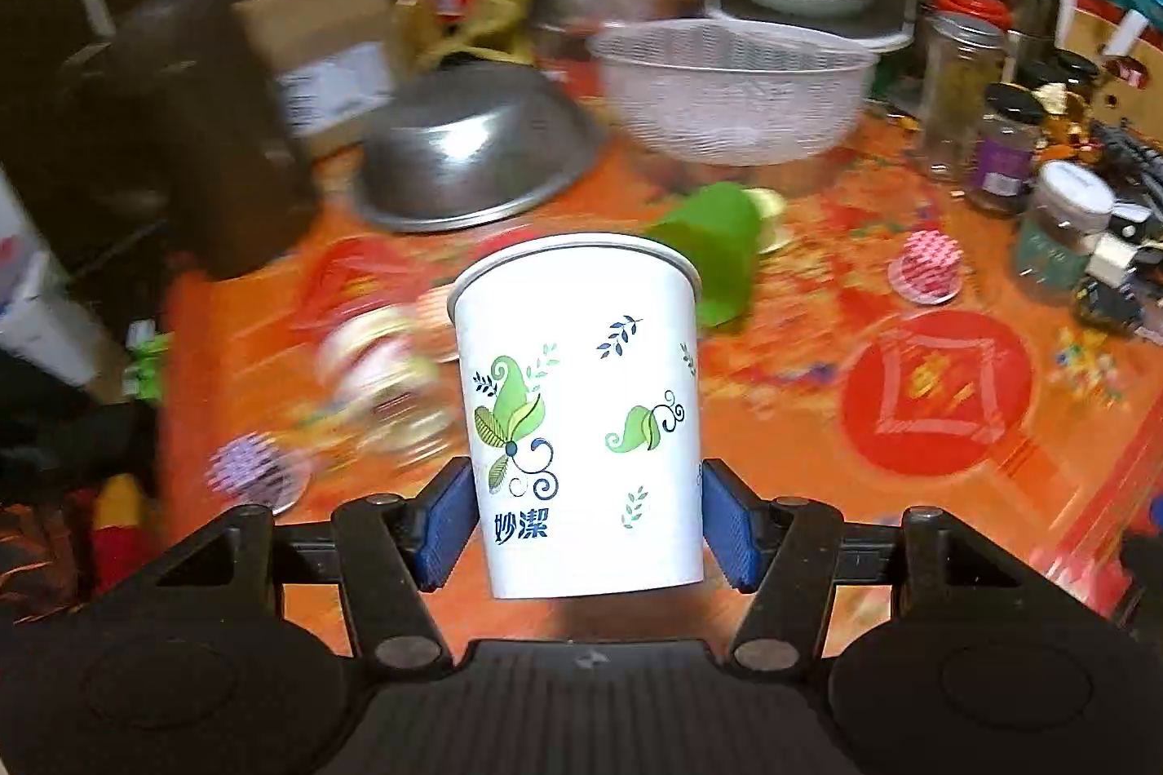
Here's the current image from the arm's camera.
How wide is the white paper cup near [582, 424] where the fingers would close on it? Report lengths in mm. Around 52 millimeters across.
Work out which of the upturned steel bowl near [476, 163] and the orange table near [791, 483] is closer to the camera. the orange table
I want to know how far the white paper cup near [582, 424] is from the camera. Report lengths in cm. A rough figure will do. Maybe 12 centimeters.
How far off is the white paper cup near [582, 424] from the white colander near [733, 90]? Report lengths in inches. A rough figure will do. Roughly 13 inches.
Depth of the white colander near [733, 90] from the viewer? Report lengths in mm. Looks like 379 millimeters.
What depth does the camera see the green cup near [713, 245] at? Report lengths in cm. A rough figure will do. The camera is 33 centimeters from the green cup near [713, 245].
